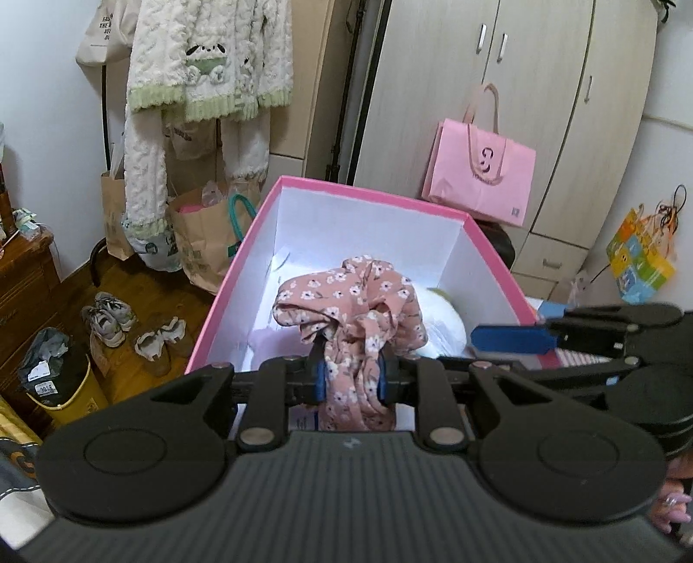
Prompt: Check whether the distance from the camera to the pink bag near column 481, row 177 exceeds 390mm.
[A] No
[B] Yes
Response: [B]

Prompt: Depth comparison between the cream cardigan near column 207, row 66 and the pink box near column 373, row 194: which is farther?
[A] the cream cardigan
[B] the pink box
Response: [A]

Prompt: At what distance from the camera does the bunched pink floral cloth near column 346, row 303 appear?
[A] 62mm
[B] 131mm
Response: [B]

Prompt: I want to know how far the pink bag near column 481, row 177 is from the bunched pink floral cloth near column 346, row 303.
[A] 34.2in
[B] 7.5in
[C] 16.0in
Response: [A]

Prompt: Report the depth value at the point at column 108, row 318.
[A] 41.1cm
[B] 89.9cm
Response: [B]

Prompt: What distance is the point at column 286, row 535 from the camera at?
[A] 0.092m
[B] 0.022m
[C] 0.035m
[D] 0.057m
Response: [C]

